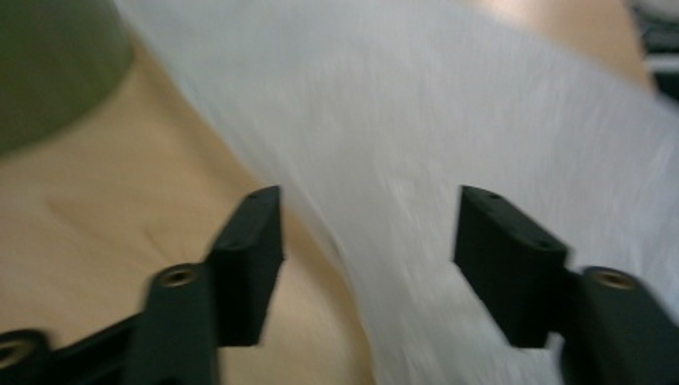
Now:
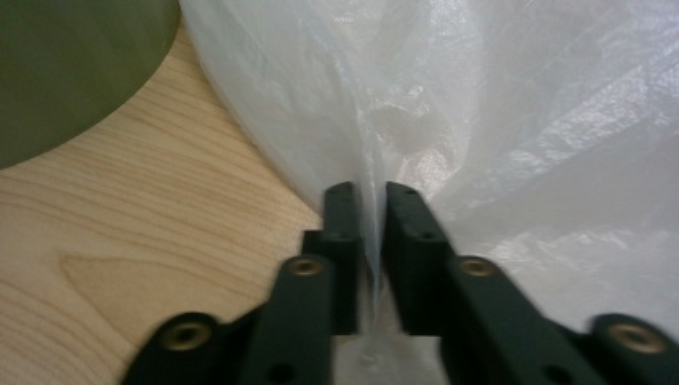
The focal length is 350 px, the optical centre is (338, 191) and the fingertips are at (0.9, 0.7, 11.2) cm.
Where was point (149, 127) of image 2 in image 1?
[114, 133]
